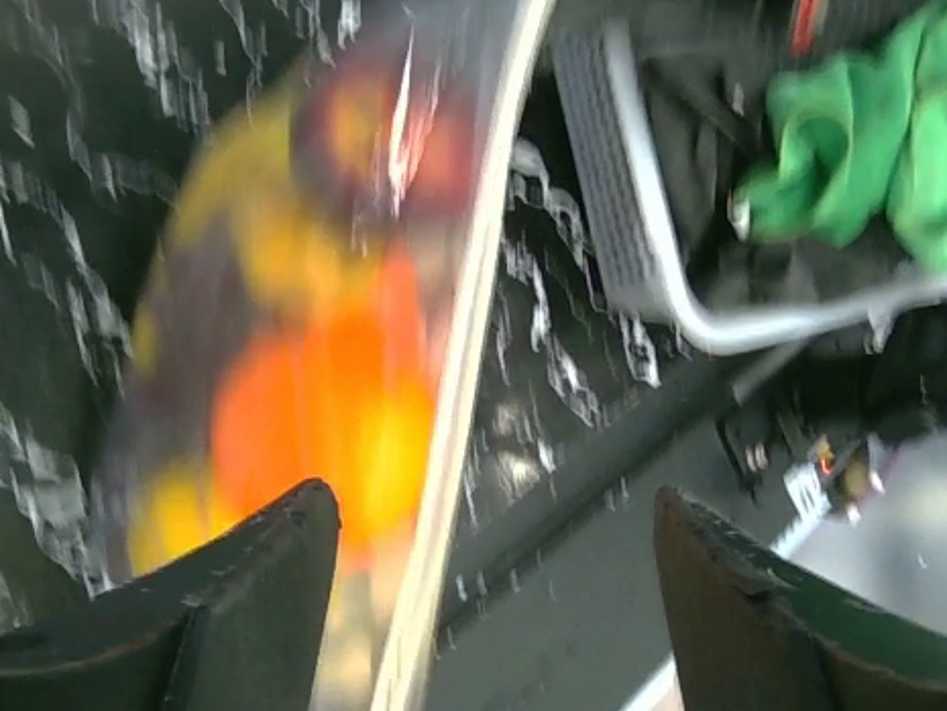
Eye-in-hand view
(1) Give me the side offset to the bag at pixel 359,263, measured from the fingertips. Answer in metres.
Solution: left by 0.042 metres
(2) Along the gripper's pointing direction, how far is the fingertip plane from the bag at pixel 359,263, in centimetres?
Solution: about 9.2 centimetres
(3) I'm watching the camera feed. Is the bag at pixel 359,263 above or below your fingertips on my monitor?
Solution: above
